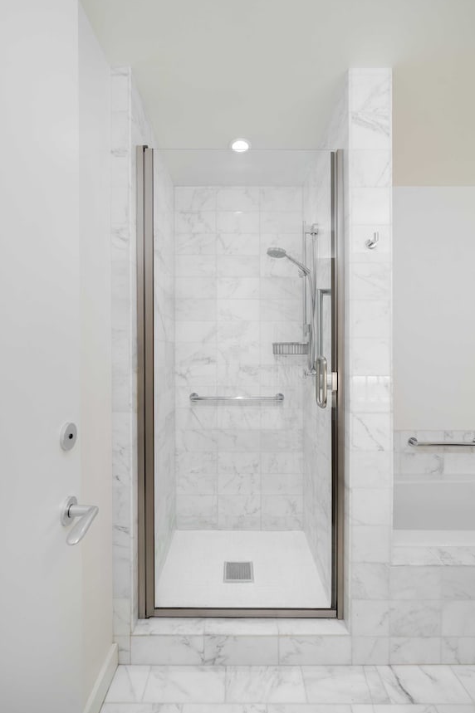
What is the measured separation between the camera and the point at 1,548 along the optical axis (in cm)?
74

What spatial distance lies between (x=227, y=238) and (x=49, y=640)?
1.63 m

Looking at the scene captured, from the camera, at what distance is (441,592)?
5.99 feet

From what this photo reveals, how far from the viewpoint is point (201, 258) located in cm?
205

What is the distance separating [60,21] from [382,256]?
1363mm

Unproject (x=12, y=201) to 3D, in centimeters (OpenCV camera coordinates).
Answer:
(-40, -28, 80)

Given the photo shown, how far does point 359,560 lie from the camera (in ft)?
6.01

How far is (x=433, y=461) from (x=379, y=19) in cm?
264

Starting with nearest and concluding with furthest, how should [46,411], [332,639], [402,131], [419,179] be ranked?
[46,411] < [332,639] < [402,131] < [419,179]

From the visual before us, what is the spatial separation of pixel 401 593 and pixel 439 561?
0.68ft

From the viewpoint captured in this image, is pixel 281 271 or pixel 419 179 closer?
pixel 281 271

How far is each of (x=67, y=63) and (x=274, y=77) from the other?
3.71 feet

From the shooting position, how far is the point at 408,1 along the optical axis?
4.99 ft

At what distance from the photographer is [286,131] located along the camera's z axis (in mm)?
2317

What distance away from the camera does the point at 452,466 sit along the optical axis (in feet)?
10.3

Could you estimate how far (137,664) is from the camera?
1.81 metres

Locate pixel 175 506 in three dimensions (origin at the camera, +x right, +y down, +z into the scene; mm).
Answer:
(-293, 714, 2082)

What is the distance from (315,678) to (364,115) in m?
2.31

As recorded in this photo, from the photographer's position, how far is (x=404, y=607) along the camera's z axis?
1.82 metres

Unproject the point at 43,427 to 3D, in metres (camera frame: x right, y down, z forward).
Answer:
(-0.40, 0.15, 0.90)

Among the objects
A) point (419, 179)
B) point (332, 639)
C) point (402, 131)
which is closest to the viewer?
point (332, 639)

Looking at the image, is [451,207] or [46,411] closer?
[46,411]
